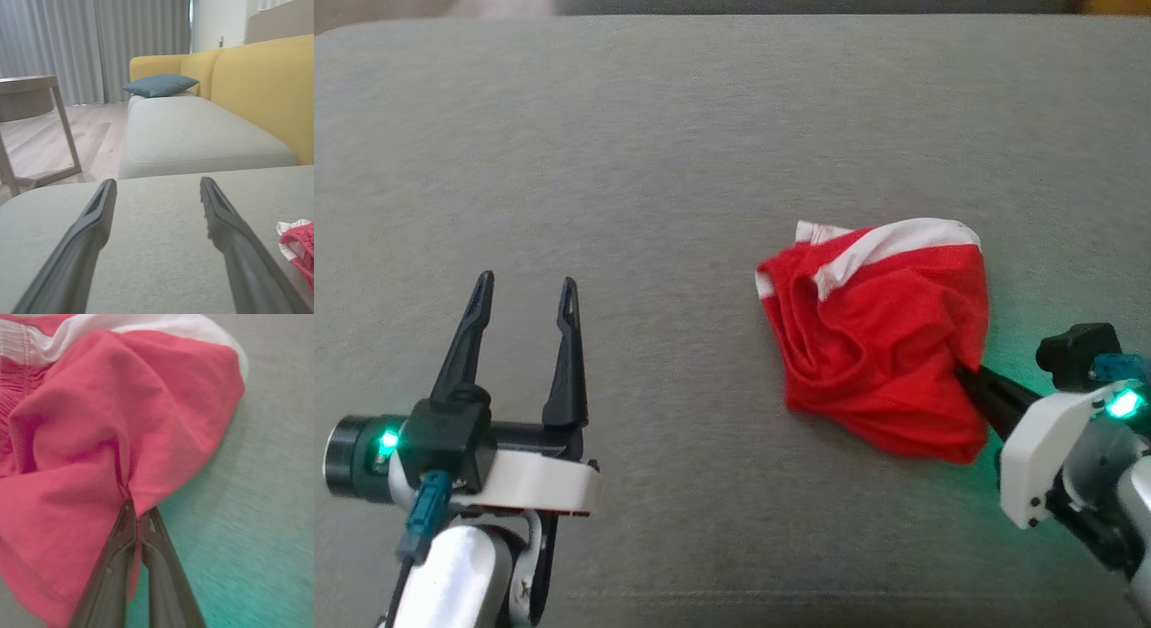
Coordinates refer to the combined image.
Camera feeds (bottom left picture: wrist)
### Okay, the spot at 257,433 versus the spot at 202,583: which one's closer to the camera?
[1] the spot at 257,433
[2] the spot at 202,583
2

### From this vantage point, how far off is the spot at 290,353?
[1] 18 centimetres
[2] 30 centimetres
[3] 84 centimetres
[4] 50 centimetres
1

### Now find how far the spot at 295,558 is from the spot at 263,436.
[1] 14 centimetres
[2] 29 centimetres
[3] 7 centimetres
3

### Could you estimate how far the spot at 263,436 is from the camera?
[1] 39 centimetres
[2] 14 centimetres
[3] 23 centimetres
2

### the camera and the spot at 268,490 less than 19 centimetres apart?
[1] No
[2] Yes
2

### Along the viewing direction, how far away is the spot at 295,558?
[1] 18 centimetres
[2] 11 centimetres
2

